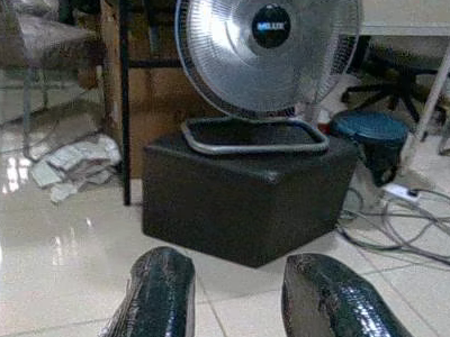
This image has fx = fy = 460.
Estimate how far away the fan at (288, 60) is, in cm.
112.4
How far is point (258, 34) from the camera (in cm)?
105.3
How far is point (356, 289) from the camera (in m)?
0.07
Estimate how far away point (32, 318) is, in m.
1.05
